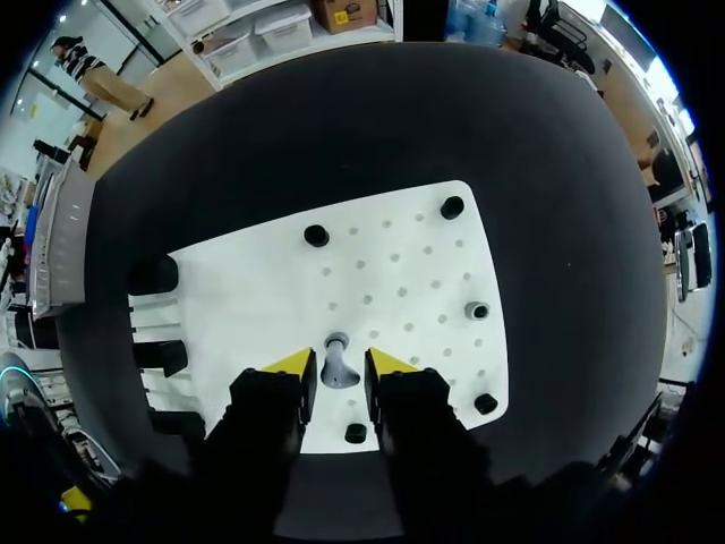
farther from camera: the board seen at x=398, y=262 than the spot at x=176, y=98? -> No
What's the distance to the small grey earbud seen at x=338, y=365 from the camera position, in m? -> Approximately 0.099 m.
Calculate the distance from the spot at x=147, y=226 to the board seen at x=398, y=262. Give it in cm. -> 23.1 cm or so.
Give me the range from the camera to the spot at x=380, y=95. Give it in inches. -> The camera is 6.1 in from the spot at x=380, y=95.
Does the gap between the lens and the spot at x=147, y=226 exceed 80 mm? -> Yes
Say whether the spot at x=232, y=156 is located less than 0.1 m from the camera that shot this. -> No
